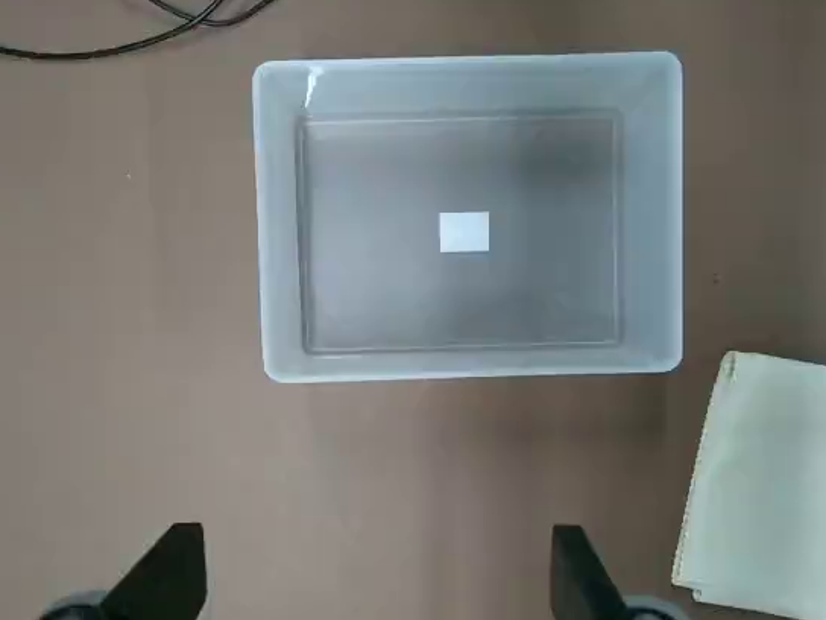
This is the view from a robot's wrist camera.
Q1. Please work out how wide the small white label is.
A1. 4.5 centimeters

Q2. please estimate depth for the small white label
A2. 54.8 centimeters

